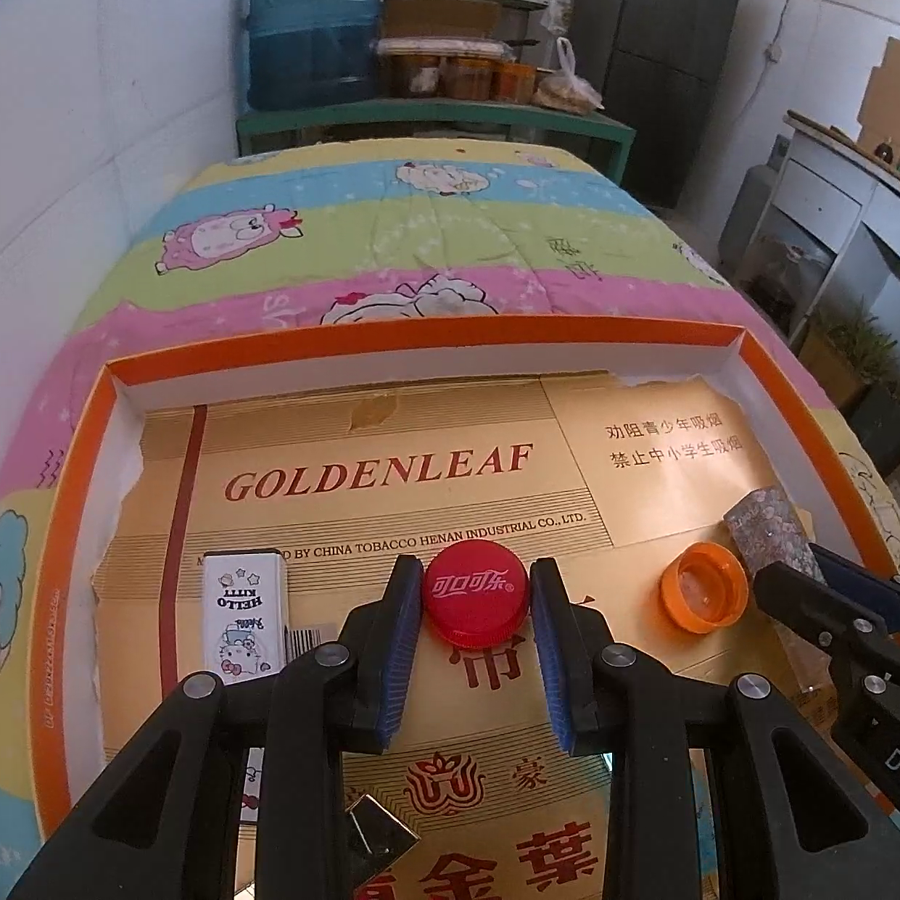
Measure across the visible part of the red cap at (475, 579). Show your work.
Actual size ≈ 3.0 cm
Edge pixels: (475, 539), (475, 648)
Apparent size = 648 - 539 = 109 px
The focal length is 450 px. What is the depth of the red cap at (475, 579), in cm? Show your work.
Distance = focal length × actual size / apparent size = 450 × 3.0 / 109 = 12.4 cm
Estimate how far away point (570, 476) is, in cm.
16.3
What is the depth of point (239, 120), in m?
0.552
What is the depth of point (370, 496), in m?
0.148
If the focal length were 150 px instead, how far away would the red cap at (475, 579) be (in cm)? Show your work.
Distance = focal length × actual size / apparent size = 150 × 3.0 / 109 = 4.1 cm
